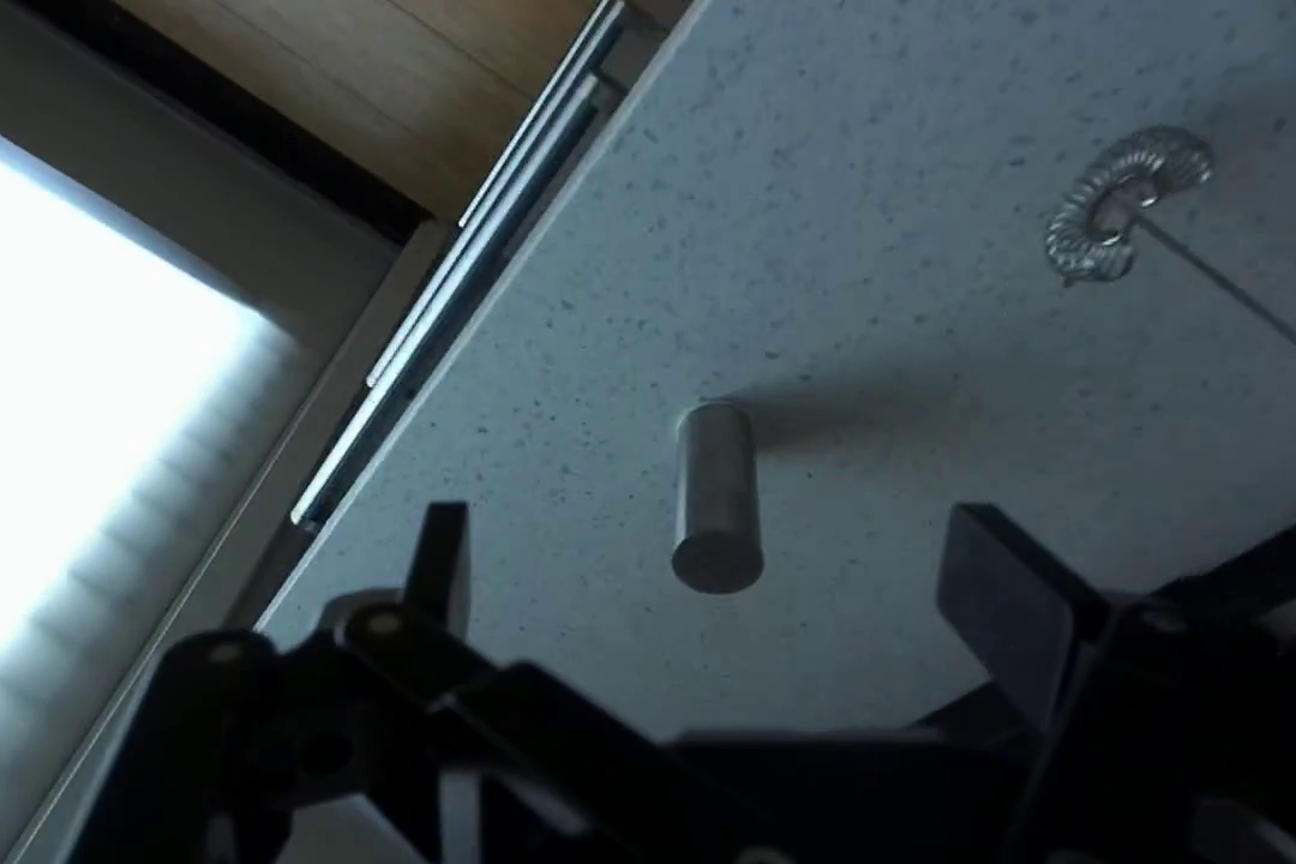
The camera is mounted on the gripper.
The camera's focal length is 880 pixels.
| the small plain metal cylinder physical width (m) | 0.03 |
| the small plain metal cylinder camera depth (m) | 0.31 |
